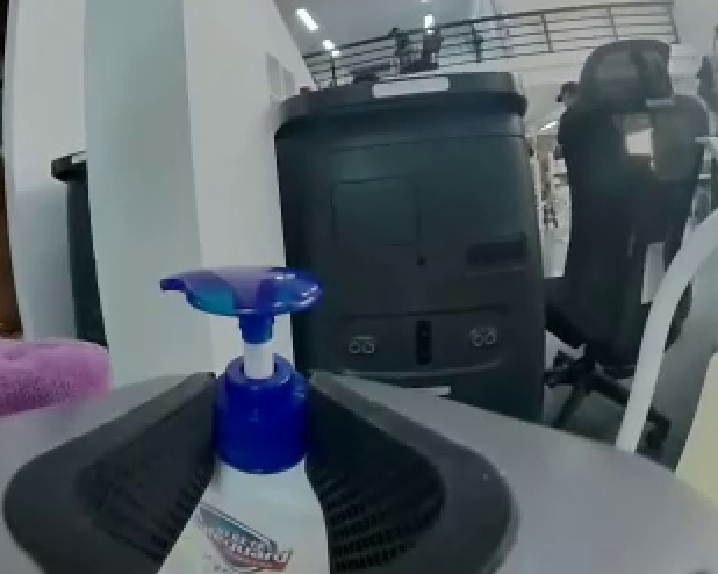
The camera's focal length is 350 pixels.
**Question:** Depth estimate for the spot at pixel (393, 500), please. Measure in cm. Digits only.
**Answer:** 8.5

**Question:** The cloth is how far from the camera, in cm? Digits only. Not visible? Then just say unknown.
**Answer:** 7.5

**Question:** Tell me the distance from the camera to the spot at pixel (254, 400). Measure in cm. Digits only.
**Answer:** 10.3

